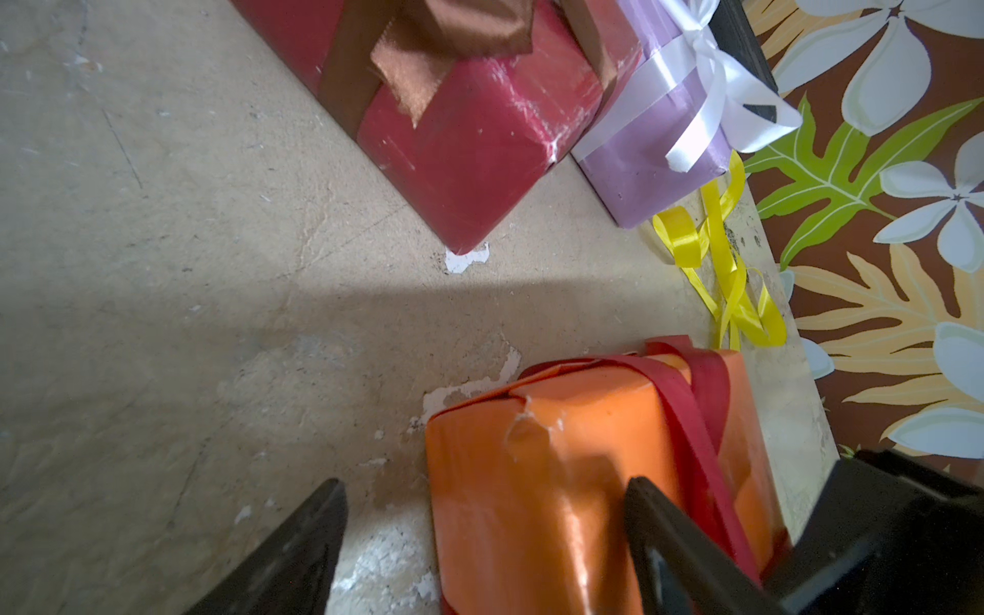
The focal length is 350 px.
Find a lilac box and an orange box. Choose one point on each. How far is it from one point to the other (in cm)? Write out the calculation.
Lilac box: at (623, 163), depth ≈ 23.7 cm
Orange box: at (538, 451), depth ≈ 8.8 cm
Offset in the image plane ≈ 14.9 cm
Depth offset = 23.7 − 8.8 = 14.9 cm
Straight-line distance = √(offset in the image plane² + depth offset²) = √(14.9² + 14.9²) = 21.1 cm
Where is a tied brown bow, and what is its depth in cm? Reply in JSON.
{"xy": [401, 41], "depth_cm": 10.1}
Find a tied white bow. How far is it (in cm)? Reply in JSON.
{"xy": [733, 86], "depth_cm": 22.0}
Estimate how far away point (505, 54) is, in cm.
9.7
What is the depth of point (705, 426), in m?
0.119
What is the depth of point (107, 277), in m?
0.103
